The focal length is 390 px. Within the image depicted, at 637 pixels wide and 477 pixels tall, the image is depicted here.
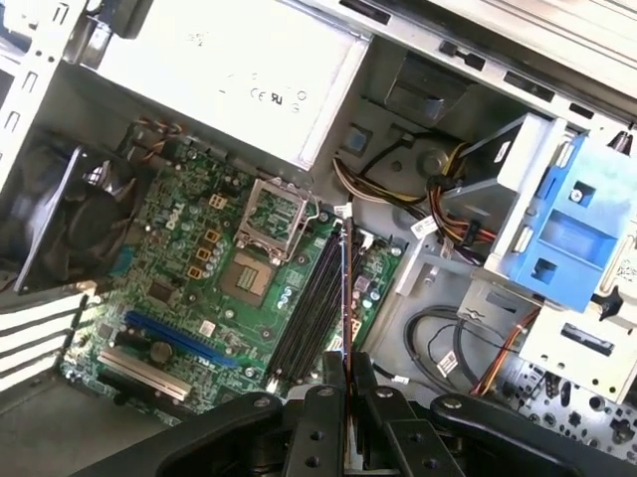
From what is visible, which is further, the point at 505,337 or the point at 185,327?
the point at 185,327

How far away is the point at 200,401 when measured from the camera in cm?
36.1

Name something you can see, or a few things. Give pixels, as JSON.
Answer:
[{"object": "ram", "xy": [346, 288]}]

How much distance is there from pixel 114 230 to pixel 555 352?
298 millimetres

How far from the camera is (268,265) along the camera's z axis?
355 mm

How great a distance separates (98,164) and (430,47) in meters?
0.20

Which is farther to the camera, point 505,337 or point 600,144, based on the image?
point 505,337

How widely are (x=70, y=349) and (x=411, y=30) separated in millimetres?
385

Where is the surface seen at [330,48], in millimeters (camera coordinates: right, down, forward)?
(6, -104, 208)

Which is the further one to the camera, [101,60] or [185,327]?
[185,327]

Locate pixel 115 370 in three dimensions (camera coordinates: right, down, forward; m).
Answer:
(-0.189, 0.118, 0.362)

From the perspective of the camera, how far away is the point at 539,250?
0.20 meters

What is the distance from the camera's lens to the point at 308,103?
0.21m

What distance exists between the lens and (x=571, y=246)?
20.1 centimetres

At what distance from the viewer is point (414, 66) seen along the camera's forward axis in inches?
8.10

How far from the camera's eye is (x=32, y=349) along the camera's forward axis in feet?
1.04

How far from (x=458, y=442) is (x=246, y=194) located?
28.9cm

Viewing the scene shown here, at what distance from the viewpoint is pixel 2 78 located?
28.9 cm
